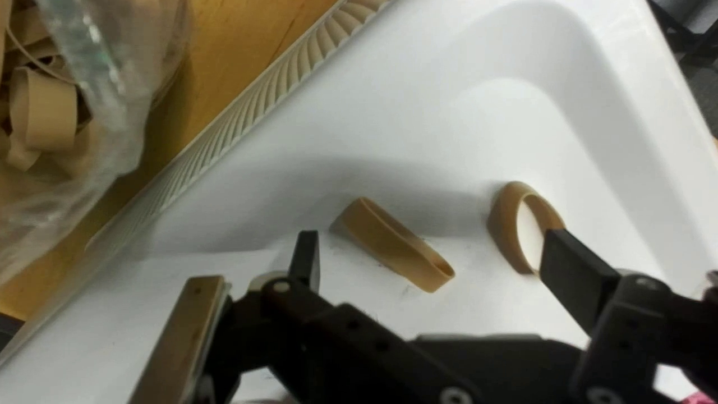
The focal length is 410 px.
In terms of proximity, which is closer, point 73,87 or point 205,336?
point 205,336

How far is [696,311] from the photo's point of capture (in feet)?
0.34

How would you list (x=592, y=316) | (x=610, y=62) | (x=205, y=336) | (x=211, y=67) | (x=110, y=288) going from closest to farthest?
(x=205, y=336)
(x=592, y=316)
(x=610, y=62)
(x=110, y=288)
(x=211, y=67)

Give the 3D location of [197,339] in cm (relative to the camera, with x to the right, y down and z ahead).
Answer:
(-3.6, 3.1, 9.2)

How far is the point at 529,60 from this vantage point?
0.509ft

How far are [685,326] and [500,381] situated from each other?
0.06m

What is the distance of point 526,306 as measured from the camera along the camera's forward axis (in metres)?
0.21

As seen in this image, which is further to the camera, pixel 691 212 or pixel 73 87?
pixel 691 212

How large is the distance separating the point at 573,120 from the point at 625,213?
0.183 feet

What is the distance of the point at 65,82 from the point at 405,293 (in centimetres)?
16.7

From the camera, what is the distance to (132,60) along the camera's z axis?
0.09 m

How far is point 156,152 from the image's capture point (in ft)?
1.05

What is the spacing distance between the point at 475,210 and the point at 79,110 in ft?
0.56

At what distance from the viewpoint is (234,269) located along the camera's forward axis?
0.603ft

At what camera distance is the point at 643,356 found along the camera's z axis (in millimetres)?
79

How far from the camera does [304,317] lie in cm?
9.7

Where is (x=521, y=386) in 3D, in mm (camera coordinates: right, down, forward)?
(32, 36, 80)

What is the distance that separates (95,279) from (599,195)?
0.23 metres

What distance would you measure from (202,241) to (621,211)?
0.19 m

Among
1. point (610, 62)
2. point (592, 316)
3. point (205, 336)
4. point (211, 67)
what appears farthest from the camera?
point (211, 67)

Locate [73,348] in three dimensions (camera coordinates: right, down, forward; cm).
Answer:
(-13.5, 6.9, 19.4)

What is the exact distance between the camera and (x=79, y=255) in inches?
13.70

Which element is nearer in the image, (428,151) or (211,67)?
(428,151)
